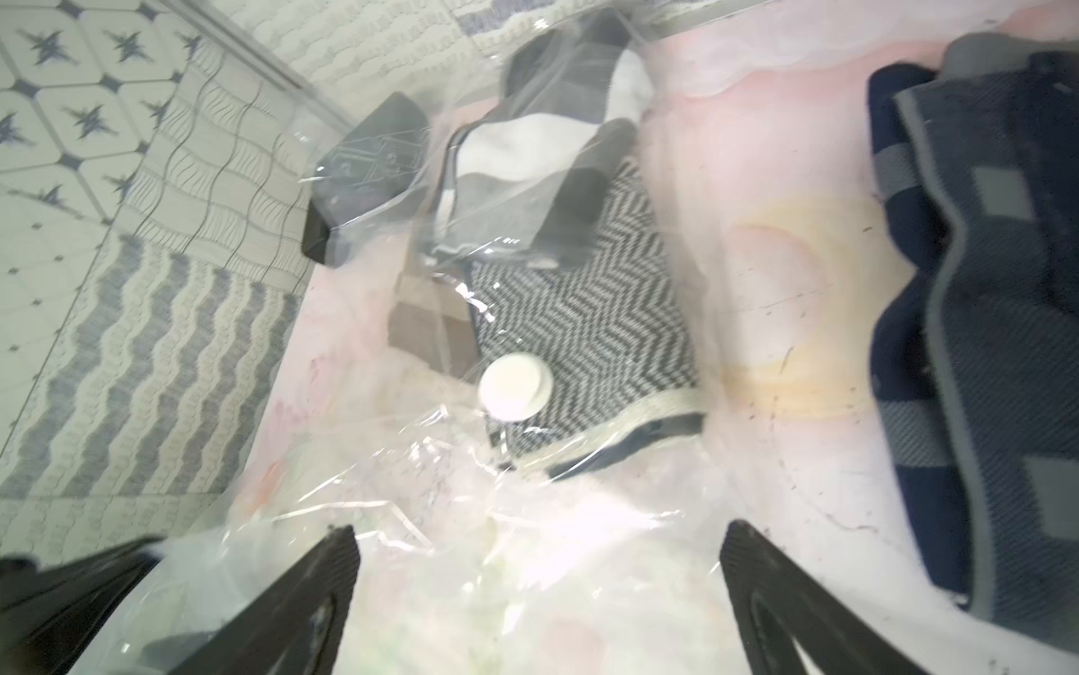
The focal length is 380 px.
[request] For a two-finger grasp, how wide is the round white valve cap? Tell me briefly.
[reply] roughly 0.056 m
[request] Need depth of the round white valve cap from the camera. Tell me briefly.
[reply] Close to 0.278 m.
